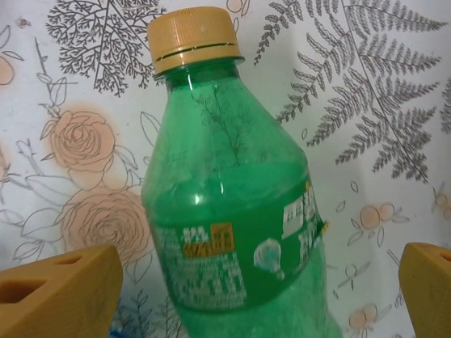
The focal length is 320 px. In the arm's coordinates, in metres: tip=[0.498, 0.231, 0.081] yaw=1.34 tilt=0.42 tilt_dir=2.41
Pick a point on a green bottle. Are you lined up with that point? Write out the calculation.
Green bottle: at (237, 225)
Spot straight below the gripper: (260, 259)
Error right in the picture: about -0.007 m
Error up in the picture: about 0.011 m
Picture right, in the arm's axes = (cos(yaw), sin(yaw)) = (cos(1.34), sin(1.34)) = (0.229, 0.973)
Picture up, in the arm's axes = (-sin(yaw), cos(yaw)) = (-0.973, 0.229)
Move = error right * picture right + error up * picture up = -0.007 * (0.229, 0.973) + 0.011 * (-0.973, 0.229) = (-0.012, -0.004) m
Goal = tip + move = (0.498, 0.231) + (-0.012, -0.004) = (0.486, 0.227) m
Distance to move = sqrt((-0.012)^2 + (-0.004)^2) = 0.013 m
Lined up (within 0.02 m)? 0.013 < 0.02, so yes
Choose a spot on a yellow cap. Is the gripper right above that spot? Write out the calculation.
Yellow cap: at (190, 35)
Spot straight below the gripper: (260, 259)
Error right in the picture: about -0.018 m
Error up in the picture: about 0.067 m
Picture right, in the arm's axes = (cos(yaw), sin(yaw)) = (cos(1.34), sin(1.34)) = (0.229, 0.973)
Picture up, in the arm's axes = (-sin(yaw), cos(yaw)) = (-0.973, 0.229)
Move = error right * picture right + error up * picture up = -0.018 * (0.229, 0.973) + 0.067 * (-0.973, 0.229) = (-0.069, -0.002) m
Goal = tip + move = (0.498, 0.231) + (-0.069, -0.002) = (0.429, 0.229) m
Distance to move = sqrt((-0.069)^2 + (-0.002)^2) = 0.069 m
Lined up (within 0.02 m)? 0.069 >= 0.02, so no
